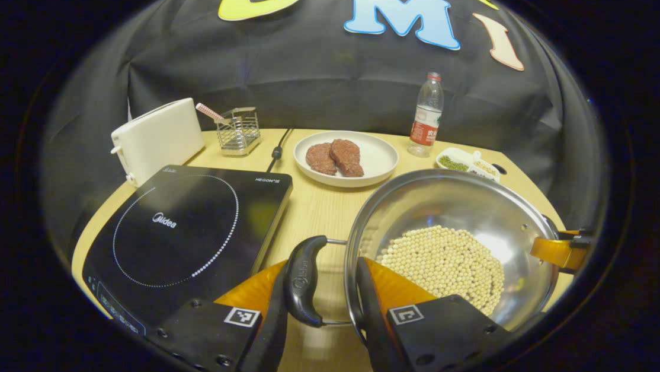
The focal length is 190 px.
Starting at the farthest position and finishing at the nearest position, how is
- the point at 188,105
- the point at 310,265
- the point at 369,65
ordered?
1. the point at 369,65
2. the point at 188,105
3. the point at 310,265

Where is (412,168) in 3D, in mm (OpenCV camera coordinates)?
(177, -40, 376)

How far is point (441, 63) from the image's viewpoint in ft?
1.174

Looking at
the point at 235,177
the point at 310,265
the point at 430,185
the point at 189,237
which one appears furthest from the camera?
the point at 235,177

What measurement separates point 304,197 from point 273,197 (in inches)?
3.37

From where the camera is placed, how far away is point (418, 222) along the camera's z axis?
227mm

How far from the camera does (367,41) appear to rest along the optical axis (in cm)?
34.9

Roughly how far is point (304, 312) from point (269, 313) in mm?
25

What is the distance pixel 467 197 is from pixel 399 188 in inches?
4.69

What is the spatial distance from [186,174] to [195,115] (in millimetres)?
258

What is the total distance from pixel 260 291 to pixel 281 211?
4.99 inches

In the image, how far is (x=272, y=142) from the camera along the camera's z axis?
0.461 m

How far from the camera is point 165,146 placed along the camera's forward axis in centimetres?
29.3

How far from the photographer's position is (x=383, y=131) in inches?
20.85

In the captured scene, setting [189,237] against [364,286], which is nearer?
[364,286]

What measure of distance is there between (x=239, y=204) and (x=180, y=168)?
0.177 meters

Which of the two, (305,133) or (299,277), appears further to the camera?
(305,133)

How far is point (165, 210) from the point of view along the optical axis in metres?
0.174

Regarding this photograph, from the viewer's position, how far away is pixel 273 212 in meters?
0.197

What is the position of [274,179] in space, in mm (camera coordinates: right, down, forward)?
(-75, -10, 244)

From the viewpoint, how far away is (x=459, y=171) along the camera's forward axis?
204 mm

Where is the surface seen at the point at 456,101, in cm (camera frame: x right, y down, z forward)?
(38.6, -28.1, 42.3)

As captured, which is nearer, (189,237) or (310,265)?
(310,265)
